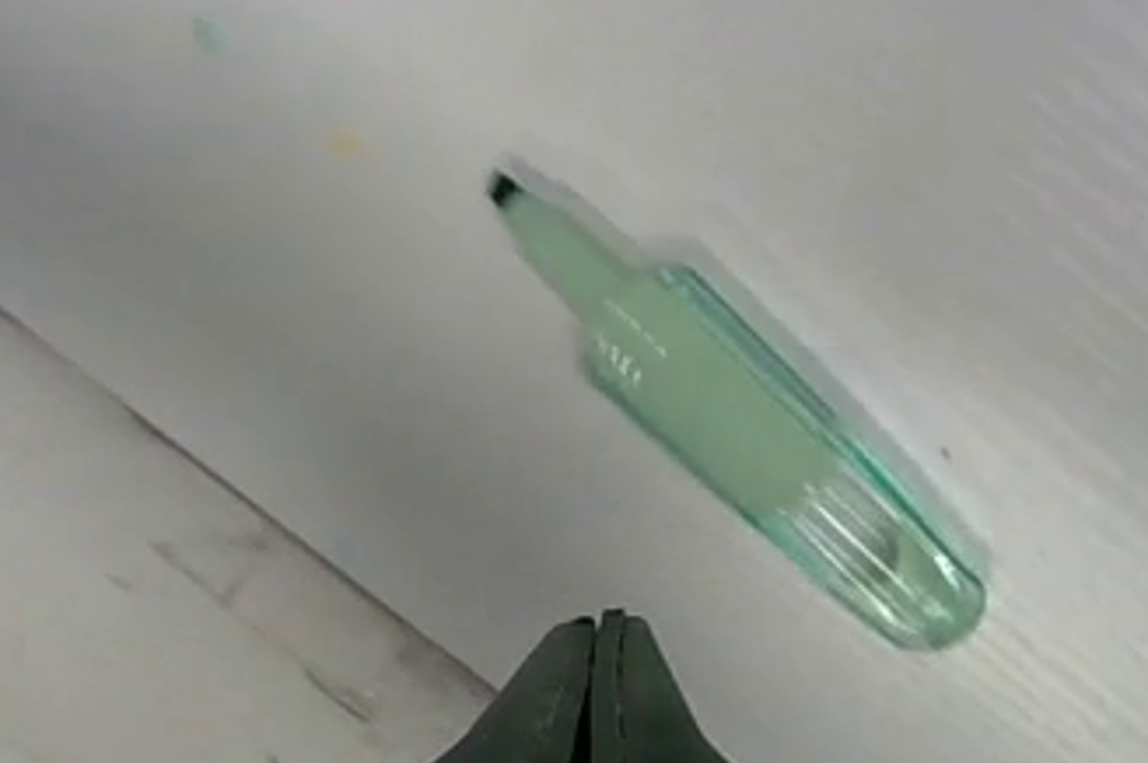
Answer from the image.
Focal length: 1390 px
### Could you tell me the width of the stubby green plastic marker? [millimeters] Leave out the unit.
29

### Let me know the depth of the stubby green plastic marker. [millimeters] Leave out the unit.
249

